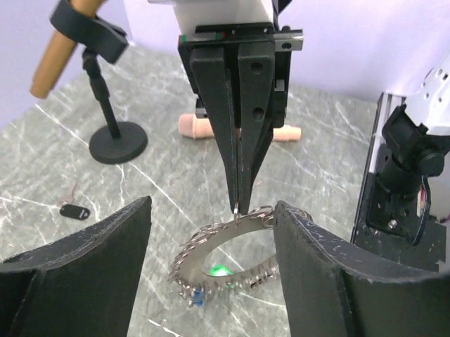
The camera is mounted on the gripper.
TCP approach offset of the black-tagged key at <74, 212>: 17 centimeters.
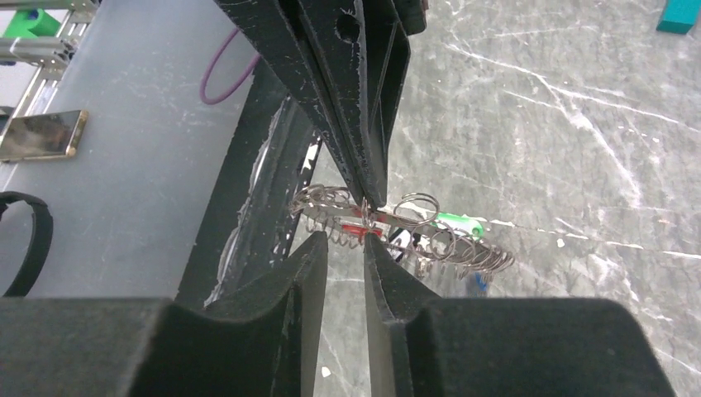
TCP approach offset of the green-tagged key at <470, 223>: 12 centimeters.
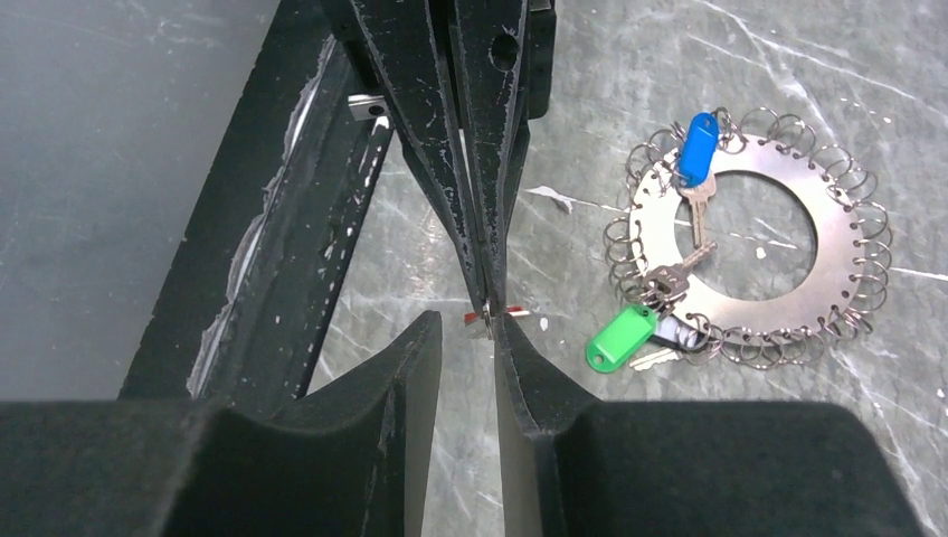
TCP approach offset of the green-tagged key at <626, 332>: 8 centimeters.
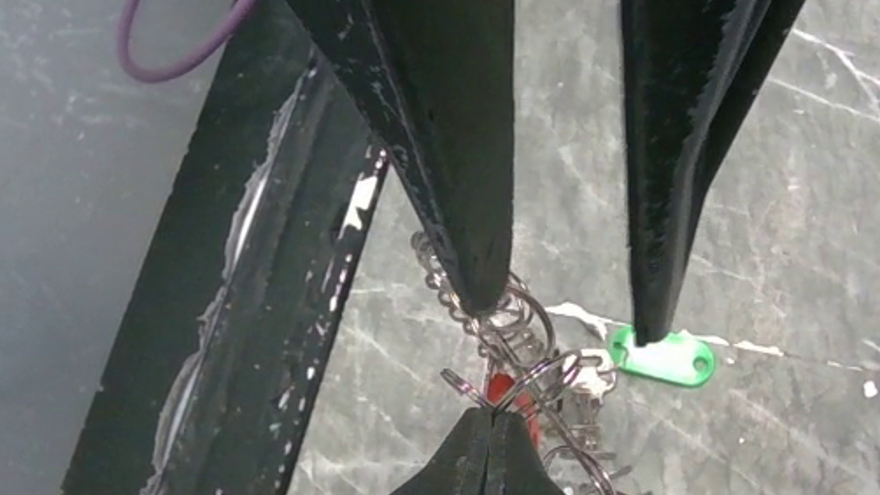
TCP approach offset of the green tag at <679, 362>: 14 centimeters.
